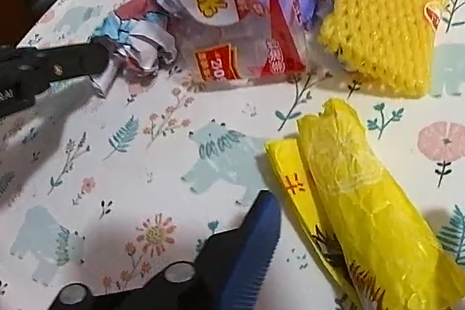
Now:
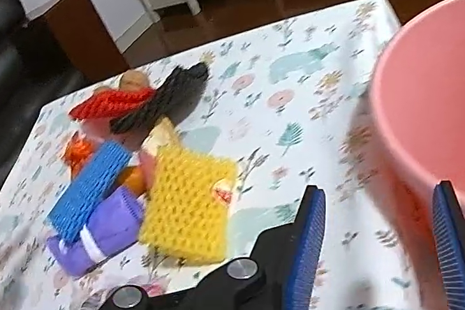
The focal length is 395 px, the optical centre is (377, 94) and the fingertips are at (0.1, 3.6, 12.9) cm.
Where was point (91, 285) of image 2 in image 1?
[192, 95]
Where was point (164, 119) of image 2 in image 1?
out of view
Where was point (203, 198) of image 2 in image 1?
[412, 11]
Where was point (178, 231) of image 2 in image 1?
[379, 38]
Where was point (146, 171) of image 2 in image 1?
out of view
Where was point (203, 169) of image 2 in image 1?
out of view
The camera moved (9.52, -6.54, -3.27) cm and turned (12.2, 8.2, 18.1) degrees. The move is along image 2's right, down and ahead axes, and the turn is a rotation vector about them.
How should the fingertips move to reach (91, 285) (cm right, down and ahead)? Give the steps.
Match in image 1: (192, 95)
Lens distortion: too large to triangulate
Estimated depth ≈ 20.7 cm
Right of the camera ≈ -21.1 cm
Down from the camera ≈ 14.1 cm
Offset = (right, down, depth) - fingertips = (-21.1, 14.1, 20.7) - (0.1, 3.6, 12.9) = (-21.2, 10.5, 7.8) cm
Is that point where the fingertips would close? no
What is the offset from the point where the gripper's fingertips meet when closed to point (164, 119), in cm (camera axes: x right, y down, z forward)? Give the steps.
Match in image 1: out of view, so can't triangulate
Estimated depth ≈ 30.6 cm
Right of the camera ≈ -18.5 cm
Down from the camera ≈ 2.2 cm
Offset = (right, down, depth) - fingertips = (-18.5, 2.2, 30.6) - (0.1, 3.6, 12.9) = (-18.6, -1.4, 17.7) cm
Is that point where the fingertips would close? no
